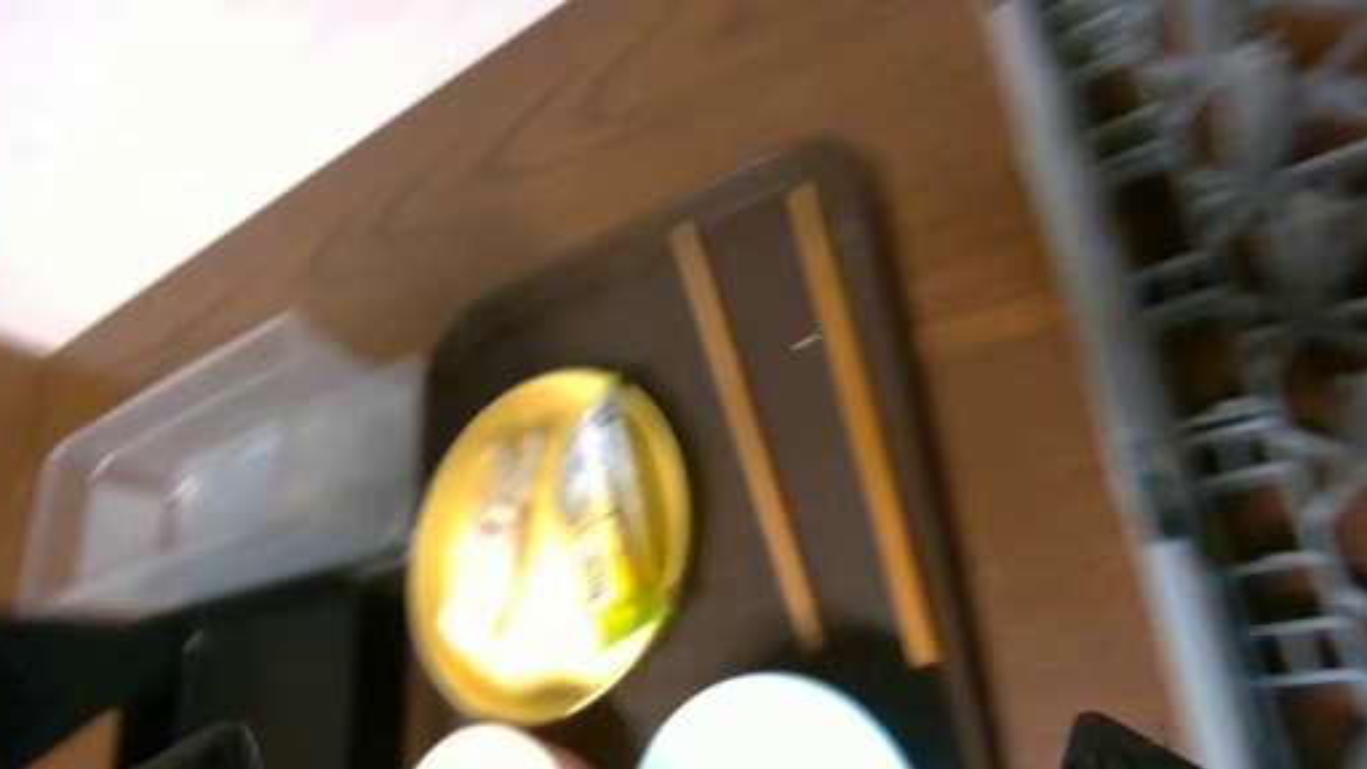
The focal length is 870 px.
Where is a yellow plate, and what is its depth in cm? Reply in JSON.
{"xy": [529, 698], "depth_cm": 44.7}
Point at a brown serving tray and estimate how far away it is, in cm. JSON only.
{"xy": [602, 311], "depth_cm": 49.1}
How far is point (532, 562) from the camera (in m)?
0.471
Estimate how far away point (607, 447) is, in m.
0.417
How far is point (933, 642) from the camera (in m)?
0.340
